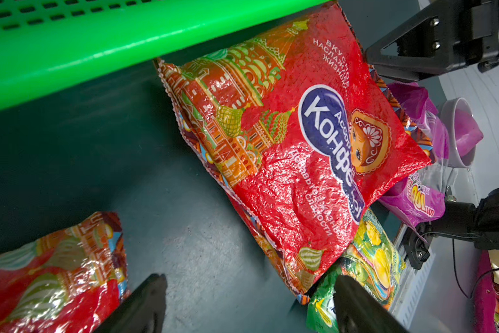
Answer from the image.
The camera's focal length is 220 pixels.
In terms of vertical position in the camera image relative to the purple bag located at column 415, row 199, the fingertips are further down.
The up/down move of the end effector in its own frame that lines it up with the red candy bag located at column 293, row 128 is 3.9 cm up.
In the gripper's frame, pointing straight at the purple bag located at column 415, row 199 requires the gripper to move down.
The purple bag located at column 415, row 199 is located 26.3 cm from the end effector's fingertips.
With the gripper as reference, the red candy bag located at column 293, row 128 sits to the right.
